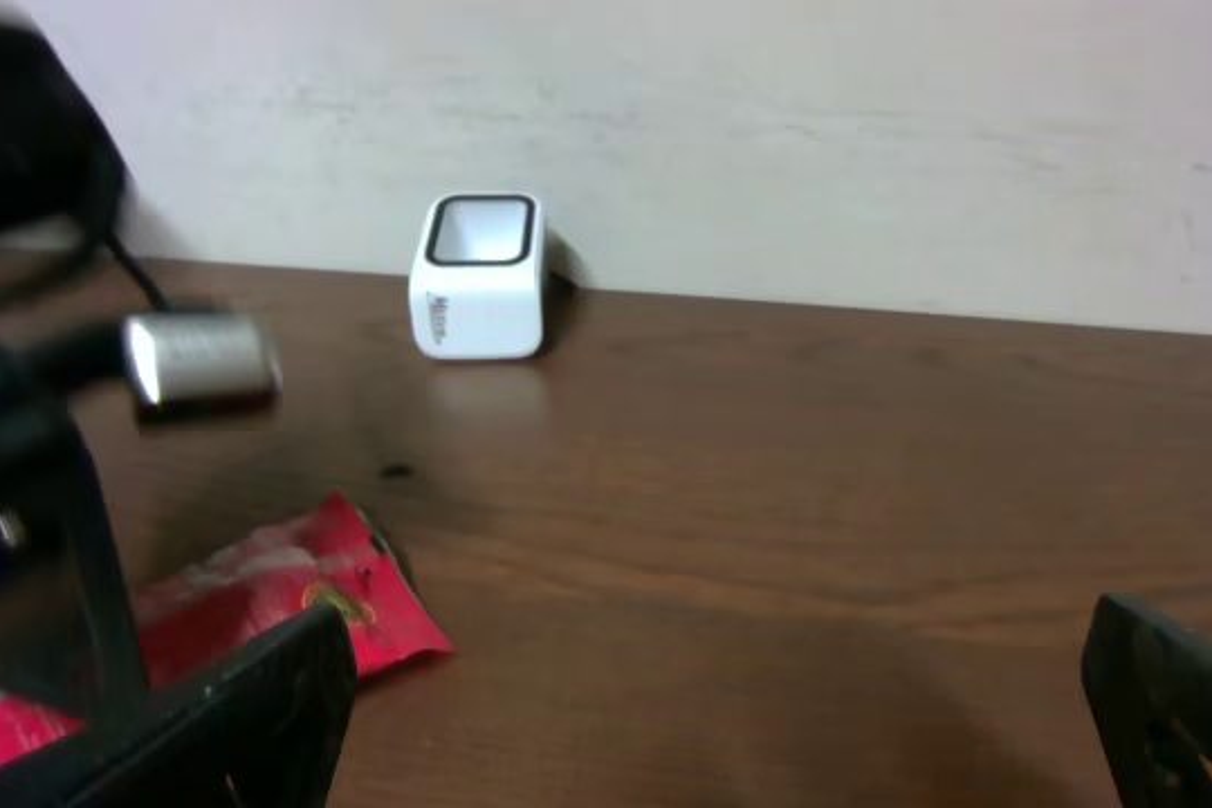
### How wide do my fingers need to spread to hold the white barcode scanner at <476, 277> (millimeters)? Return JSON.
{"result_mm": 86}

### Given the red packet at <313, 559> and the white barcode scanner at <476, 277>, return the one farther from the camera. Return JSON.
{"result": "white barcode scanner"}

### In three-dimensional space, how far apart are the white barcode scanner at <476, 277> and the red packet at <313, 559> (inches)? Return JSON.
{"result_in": 9.1}

